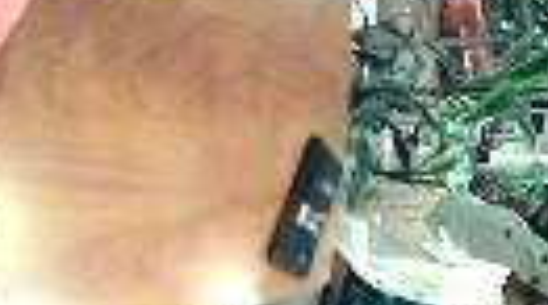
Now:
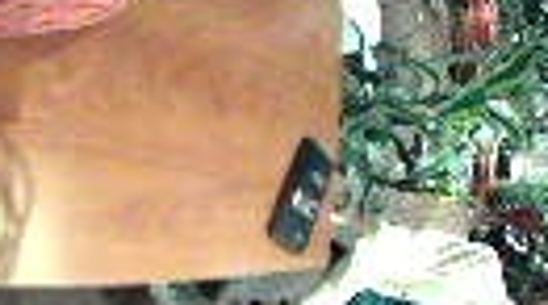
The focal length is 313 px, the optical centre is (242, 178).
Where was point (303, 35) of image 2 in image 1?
[309, 8]
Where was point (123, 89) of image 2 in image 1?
[75, 81]
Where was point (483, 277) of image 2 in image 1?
[484, 281]
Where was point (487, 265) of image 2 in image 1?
[485, 266]
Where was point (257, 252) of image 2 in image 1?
[256, 282]
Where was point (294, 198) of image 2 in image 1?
[299, 212]
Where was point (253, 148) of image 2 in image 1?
[249, 153]
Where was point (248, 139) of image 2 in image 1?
[244, 142]
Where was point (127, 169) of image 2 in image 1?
[84, 195]
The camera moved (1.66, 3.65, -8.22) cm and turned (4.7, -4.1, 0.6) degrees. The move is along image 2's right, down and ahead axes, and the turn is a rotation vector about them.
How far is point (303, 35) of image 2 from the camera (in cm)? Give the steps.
Match in image 1: (309, 8)
Lens distortion: too large to triangulate
Estimated depth ~ 44.4 cm
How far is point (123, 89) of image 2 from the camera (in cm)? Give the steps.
Match in image 1: (75, 81)
Lens distortion: too large to triangulate
Estimated depth ~ 27.4 cm
